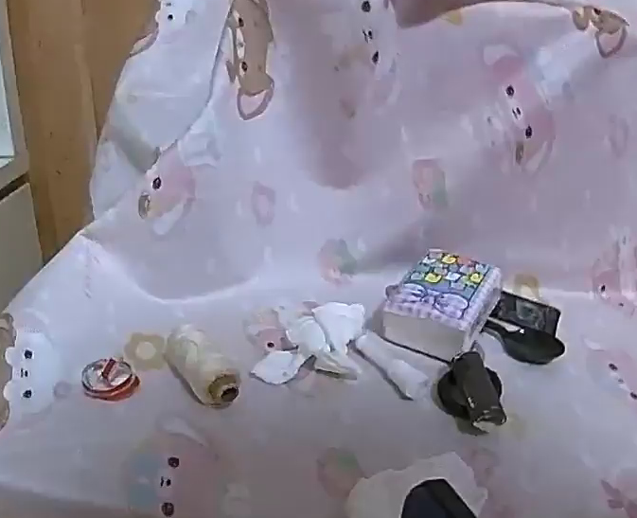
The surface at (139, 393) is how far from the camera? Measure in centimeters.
Around 27.8 cm

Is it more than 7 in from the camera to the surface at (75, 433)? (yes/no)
Yes

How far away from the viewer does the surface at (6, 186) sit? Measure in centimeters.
Around 57.9 cm

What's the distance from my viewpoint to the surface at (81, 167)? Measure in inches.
Around 31.1 in

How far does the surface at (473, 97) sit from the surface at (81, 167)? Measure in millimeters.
Around 616 mm

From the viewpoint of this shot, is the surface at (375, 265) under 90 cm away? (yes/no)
Yes

